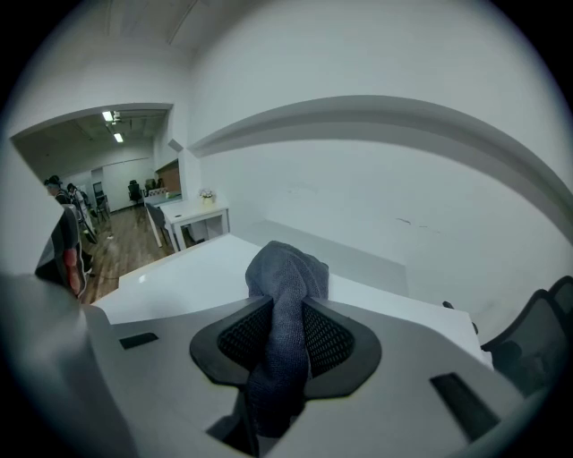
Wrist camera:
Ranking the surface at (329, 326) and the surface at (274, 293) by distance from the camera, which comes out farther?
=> the surface at (274, 293)
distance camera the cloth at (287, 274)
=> 4.5 in
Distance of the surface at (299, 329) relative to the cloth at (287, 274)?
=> 1.8 in
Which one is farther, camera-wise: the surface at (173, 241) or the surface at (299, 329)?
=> the surface at (173, 241)
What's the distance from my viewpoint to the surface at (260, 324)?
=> 3.4 in
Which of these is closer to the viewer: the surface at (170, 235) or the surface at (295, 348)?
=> the surface at (295, 348)
